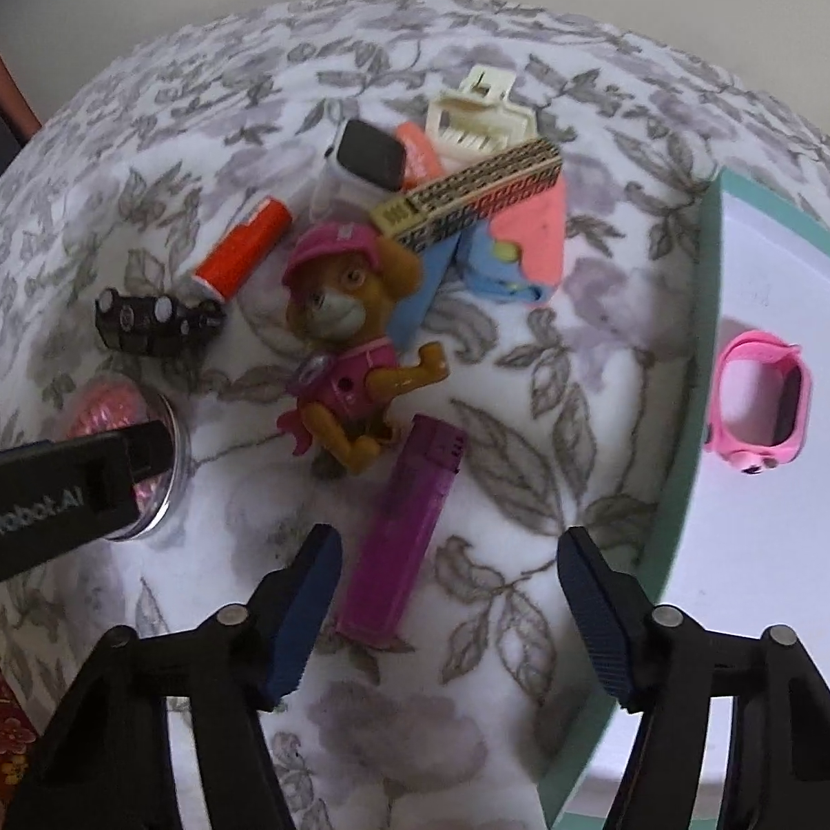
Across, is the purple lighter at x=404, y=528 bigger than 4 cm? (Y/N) N
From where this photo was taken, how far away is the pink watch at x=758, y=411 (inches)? 5.8 in or so.
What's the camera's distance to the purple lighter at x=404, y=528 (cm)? It's 13.6 cm away.
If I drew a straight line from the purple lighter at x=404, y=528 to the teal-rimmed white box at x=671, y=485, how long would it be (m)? Around 0.093 m, point to point.
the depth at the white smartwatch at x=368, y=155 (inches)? Somewhere near 5.6 in.
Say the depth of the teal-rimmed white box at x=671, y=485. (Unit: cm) I'd estimate 13.2 cm.
